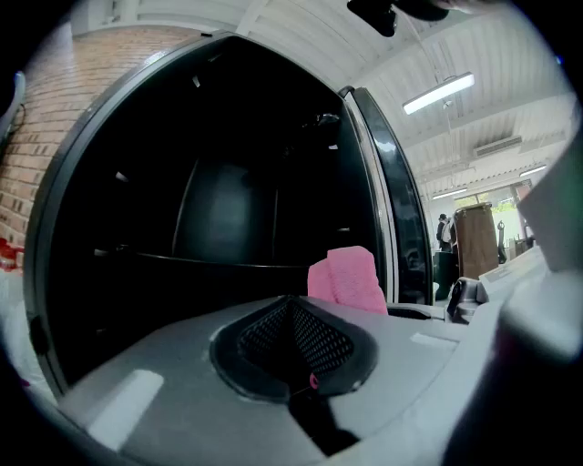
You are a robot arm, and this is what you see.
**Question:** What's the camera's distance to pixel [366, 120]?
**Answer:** approx. 9.1 inches

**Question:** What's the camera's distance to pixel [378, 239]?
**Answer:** approx. 7.4 inches

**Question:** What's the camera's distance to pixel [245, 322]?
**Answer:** approx. 2.7 inches

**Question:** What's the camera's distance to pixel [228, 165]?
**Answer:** approx. 15.6 inches

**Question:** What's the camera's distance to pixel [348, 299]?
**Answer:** approx. 4.6 inches

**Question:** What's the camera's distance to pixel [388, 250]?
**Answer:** approx. 7.2 inches

